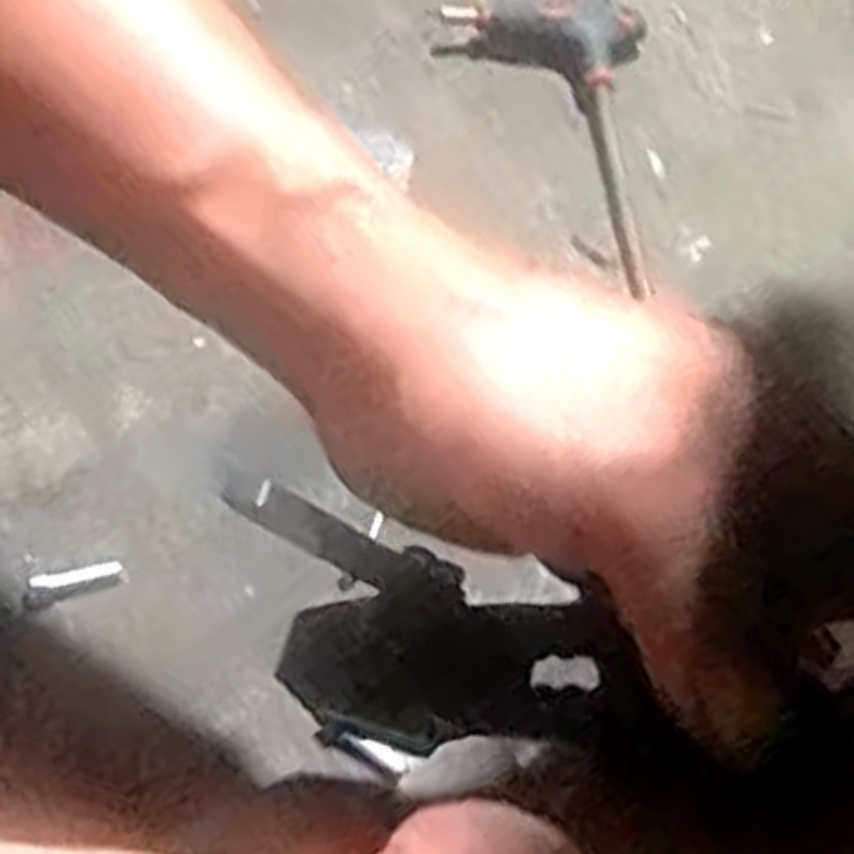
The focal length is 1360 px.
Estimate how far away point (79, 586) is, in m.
0.41
